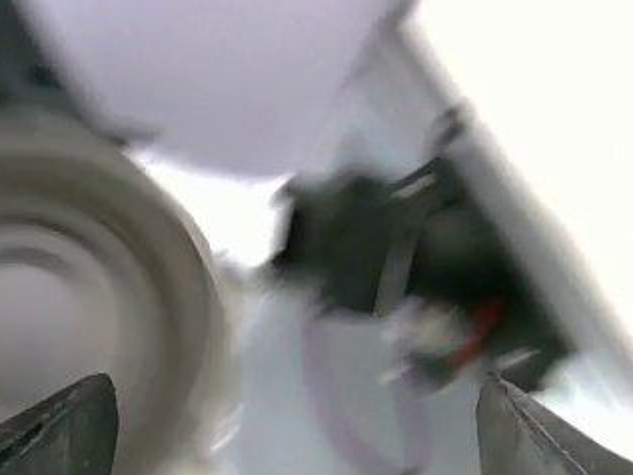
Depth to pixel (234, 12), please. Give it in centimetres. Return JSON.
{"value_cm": 69.7}
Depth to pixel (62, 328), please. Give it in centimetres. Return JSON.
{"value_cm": 17.5}
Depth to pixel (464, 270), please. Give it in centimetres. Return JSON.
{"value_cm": 50.3}
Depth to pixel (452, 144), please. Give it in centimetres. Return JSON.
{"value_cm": 59.5}
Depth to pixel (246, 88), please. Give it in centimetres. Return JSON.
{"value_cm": 74.8}
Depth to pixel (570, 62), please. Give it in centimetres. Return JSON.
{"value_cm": 50.0}
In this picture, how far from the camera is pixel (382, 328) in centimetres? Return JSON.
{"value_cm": 64.6}
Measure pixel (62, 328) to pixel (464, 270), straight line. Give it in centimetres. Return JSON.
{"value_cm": 36.2}
